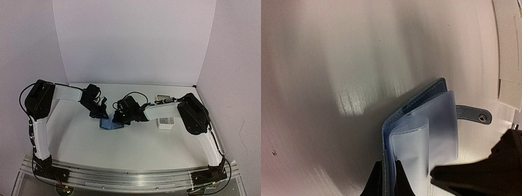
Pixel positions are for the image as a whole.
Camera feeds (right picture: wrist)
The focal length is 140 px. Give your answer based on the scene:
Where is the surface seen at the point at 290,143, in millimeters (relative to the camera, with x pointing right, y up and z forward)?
(-68, -34, 77)

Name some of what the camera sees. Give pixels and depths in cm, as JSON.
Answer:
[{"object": "blue cover", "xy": [424, 98], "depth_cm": 12.2}]

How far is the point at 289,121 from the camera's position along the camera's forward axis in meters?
0.075

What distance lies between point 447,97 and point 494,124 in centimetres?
27.9

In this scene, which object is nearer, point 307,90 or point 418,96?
point 307,90

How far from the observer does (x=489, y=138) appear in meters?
0.281

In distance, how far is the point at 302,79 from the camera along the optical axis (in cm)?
7.6

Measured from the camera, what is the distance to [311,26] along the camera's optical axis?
0.237ft

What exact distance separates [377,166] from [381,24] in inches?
3.93

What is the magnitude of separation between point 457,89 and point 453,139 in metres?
0.060

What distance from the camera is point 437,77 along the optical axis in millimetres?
133

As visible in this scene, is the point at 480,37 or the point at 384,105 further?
the point at 480,37

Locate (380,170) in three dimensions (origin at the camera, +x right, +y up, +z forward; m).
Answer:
(-0.004, -0.047, 0.078)

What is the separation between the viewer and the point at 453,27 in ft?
0.448

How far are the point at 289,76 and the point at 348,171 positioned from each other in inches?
3.43

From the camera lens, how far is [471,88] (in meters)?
0.174

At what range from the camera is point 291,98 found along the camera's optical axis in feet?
0.244
